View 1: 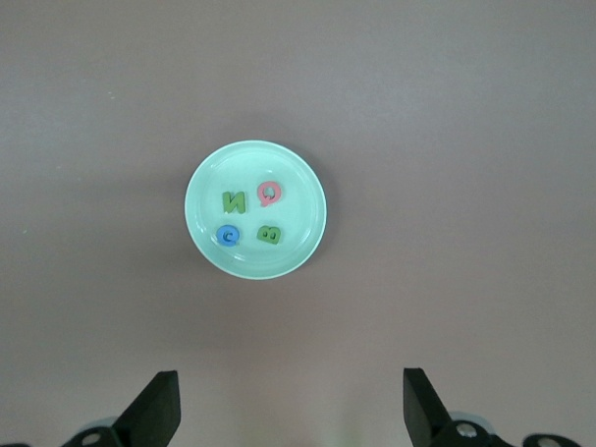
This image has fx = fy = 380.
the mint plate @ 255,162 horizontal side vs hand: Left.
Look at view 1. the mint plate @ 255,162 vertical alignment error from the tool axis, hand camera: Up by 12 cm.
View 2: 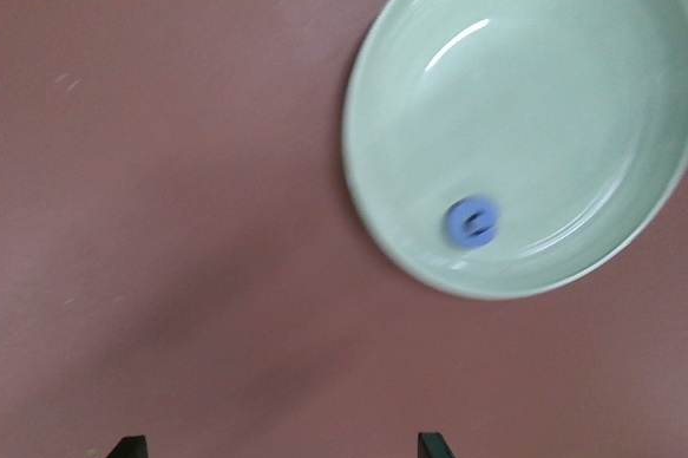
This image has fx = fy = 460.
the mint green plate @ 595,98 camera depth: 26 cm.
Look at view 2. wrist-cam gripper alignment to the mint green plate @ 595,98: Right by 18 cm, up by 15 cm.
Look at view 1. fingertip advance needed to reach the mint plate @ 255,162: 39 cm.
